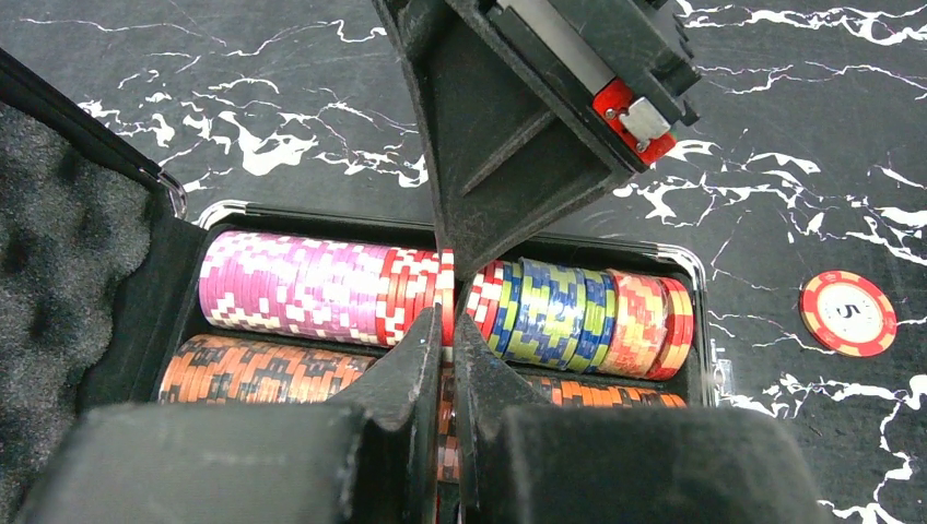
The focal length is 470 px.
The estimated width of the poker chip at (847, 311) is 1.6 in.
